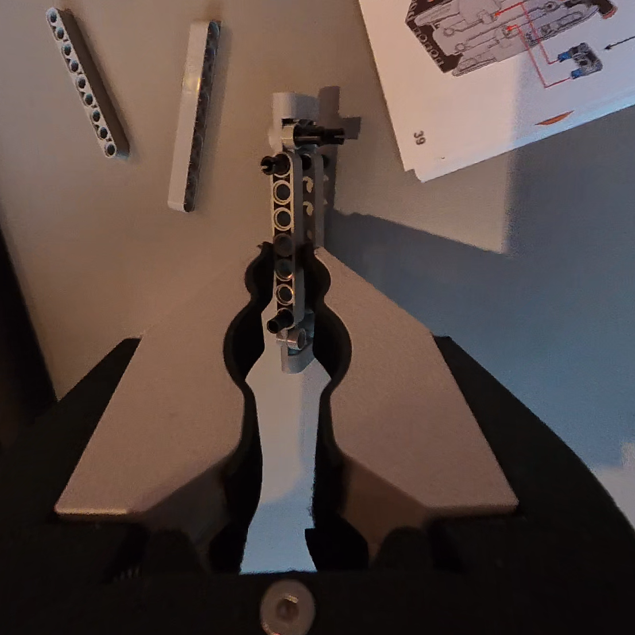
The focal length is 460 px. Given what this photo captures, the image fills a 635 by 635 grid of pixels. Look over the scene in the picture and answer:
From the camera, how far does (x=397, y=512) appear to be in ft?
0.223

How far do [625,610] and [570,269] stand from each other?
10.2 cm

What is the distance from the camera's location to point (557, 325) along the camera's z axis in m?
0.143

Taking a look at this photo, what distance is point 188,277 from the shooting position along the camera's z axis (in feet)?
0.637

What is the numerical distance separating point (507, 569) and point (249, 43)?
174 millimetres

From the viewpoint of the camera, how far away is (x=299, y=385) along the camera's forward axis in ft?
0.600

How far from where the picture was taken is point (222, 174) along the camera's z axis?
178 mm

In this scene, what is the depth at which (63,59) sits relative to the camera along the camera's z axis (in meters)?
0.189

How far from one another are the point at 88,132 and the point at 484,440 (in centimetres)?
20.8

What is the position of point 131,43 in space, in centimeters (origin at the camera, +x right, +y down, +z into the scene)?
(-7.8, -11.5, 18.3)

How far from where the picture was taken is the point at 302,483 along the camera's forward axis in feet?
0.628

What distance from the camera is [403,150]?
0.488 feet

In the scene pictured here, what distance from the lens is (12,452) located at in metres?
0.072

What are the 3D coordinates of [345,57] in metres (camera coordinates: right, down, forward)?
(0.009, -0.088, 0.151)

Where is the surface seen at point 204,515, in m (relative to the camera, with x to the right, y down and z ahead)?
(-0.017, 0.029, 0.070)
